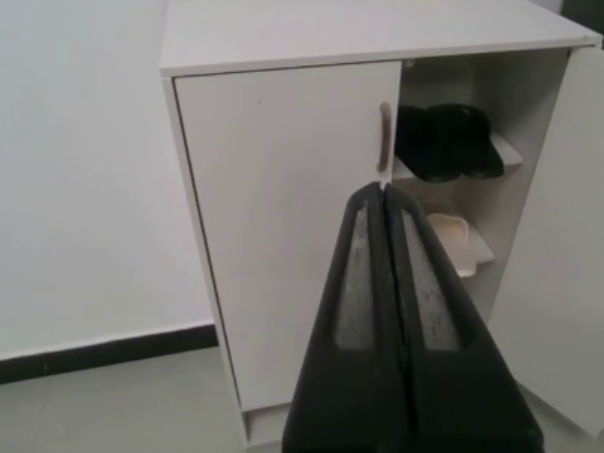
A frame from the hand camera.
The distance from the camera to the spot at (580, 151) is 0.55 m.
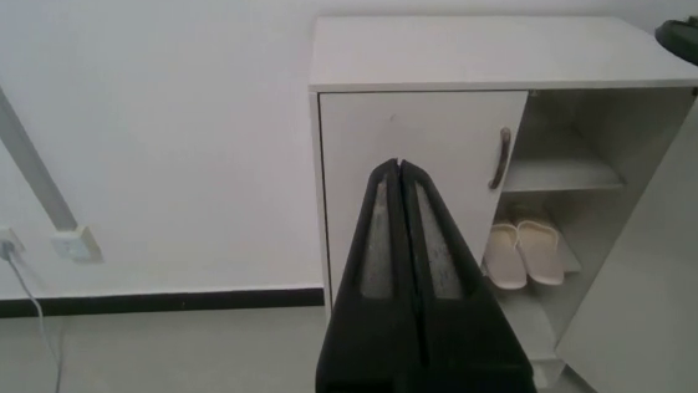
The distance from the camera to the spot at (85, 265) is 0.88 m.
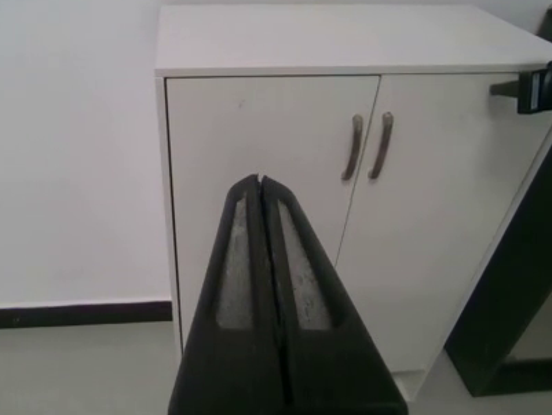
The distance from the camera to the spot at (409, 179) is 0.56 m.
